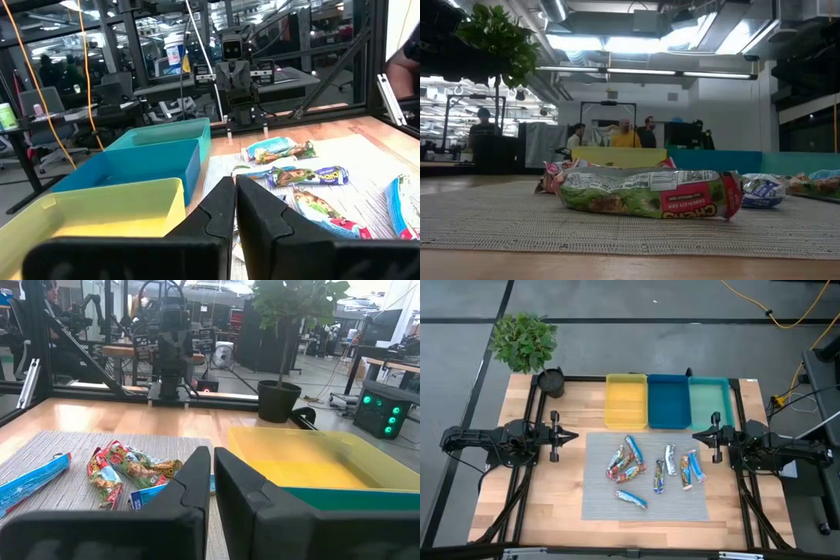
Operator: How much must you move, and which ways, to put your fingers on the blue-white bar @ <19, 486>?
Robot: Roughly 22.7 cm to the left, 13.6 cm down and 17.2 cm forward.
